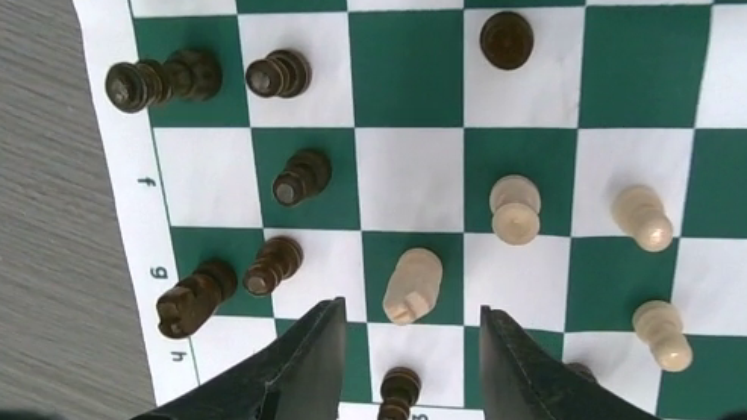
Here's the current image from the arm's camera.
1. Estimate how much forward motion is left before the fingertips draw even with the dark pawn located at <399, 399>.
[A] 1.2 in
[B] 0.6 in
[B]
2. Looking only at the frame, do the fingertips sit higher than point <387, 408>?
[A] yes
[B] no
[A]
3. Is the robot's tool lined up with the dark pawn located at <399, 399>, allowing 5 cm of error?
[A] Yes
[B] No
[B]
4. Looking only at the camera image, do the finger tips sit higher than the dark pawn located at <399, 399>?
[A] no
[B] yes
[B]
